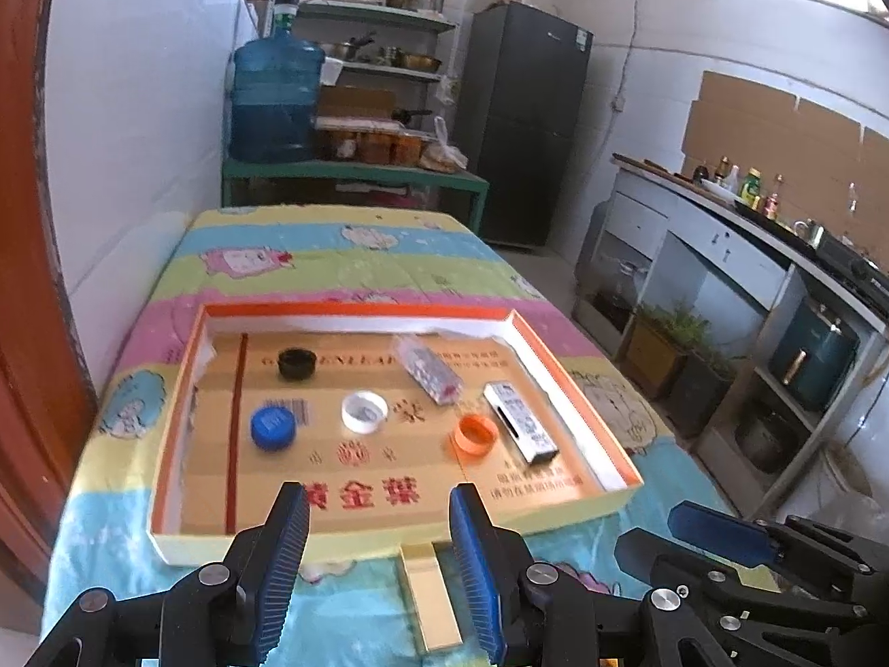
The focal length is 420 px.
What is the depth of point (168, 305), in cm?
39.7
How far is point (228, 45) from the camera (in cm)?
77.0
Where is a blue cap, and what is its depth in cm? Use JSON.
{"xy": [274, 423], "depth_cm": 26.0}
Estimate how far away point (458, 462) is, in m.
0.28
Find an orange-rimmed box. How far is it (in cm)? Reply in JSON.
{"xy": [380, 488], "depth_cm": 25.4}
